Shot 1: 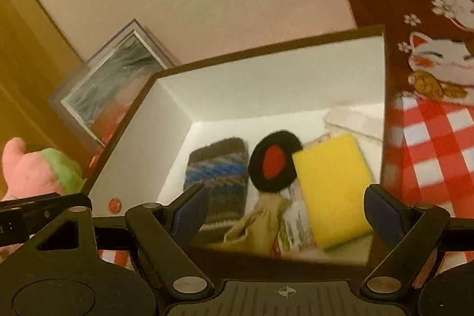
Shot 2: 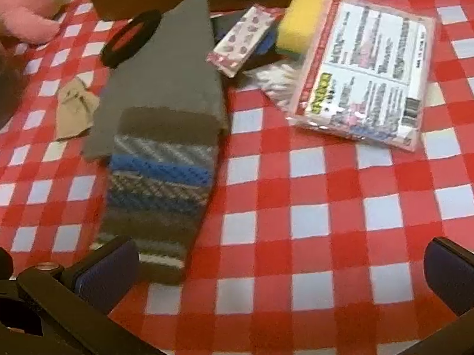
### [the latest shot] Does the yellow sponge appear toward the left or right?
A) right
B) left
A

